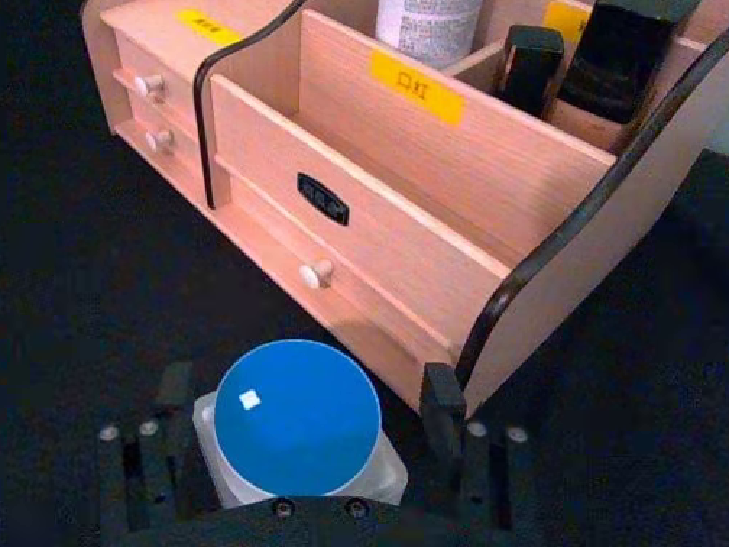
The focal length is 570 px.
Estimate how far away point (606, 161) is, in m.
0.191
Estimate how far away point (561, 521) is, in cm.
20.5
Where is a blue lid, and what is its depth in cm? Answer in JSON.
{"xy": [295, 408], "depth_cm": 17.8}
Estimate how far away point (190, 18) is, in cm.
32.0
